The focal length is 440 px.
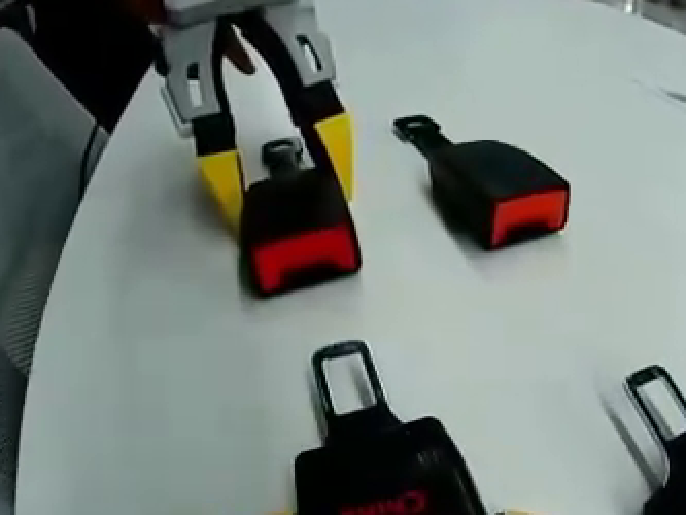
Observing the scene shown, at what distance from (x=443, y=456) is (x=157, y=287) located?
0.551ft

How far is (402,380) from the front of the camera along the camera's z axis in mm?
153

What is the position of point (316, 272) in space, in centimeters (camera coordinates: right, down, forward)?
(-1.2, 0.7, 19.3)

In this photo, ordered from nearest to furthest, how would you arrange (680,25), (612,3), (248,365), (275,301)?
1. (248,365)
2. (275,301)
3. (680,25)
4. (612,3)

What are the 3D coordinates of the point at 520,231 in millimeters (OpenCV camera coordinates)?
(83, -14, 195)

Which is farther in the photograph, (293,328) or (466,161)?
(466,161)

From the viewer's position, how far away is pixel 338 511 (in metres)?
0.097

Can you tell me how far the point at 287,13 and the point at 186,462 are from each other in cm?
23.3

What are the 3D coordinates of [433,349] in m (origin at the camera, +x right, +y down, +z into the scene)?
(0.035, 0.035, 0.161)

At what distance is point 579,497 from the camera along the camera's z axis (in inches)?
4.23

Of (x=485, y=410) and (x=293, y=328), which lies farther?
(x=293, y=328)

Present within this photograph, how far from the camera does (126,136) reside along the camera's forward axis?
405 millimetres

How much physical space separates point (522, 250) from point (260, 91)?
332 millimetres

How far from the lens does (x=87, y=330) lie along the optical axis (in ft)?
0.647

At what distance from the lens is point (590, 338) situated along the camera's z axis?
15.3 centimetres

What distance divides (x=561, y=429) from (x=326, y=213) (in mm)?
130

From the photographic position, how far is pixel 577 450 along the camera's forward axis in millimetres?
120

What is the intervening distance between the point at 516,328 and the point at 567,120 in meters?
0.232

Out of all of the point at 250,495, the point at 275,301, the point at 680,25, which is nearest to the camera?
the point at 250,495

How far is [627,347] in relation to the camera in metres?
0.147

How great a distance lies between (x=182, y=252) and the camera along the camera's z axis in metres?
0.231

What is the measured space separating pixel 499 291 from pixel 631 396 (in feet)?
0.238
